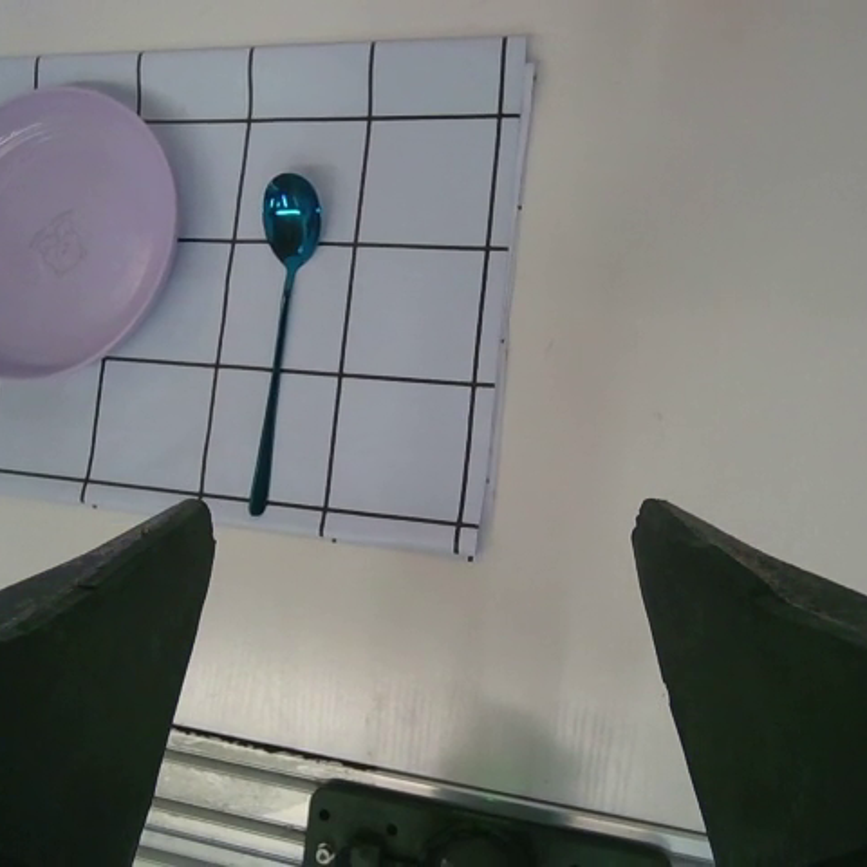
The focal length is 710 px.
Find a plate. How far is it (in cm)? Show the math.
Position in the image: (46, 226)
Edges: (45, 89), (45, 374)
Apparent size = 374 − 89 = 285 px
Actual size ≈ 19.3 cm
Depth = focal length × actual size / apparent size = 710 × 19.3 / 285 = 48.1 cm
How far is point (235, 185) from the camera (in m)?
0.458
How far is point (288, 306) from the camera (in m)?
0.442
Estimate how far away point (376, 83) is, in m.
0.444
